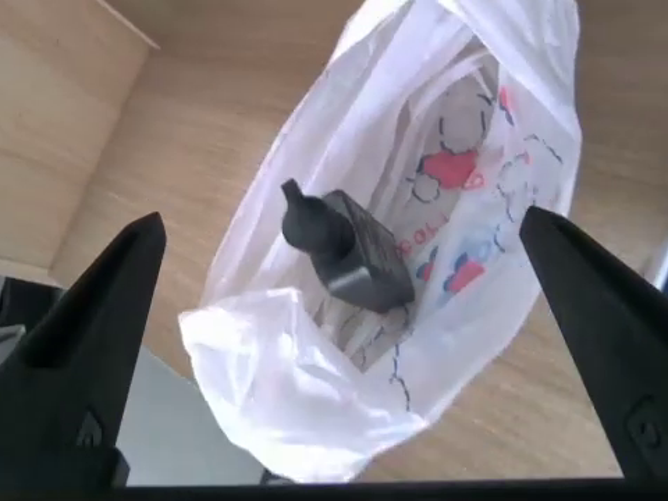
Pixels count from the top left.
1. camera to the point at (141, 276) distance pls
Depth: 10.2cm.
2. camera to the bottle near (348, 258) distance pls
Depth: 27.9cm.
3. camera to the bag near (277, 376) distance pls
Depth: 30.4cm.
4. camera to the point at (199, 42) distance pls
Depth: 53.0cm.
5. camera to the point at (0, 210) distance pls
Depth: 50.5cm.
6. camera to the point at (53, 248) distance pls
Depth: 56.6cm.
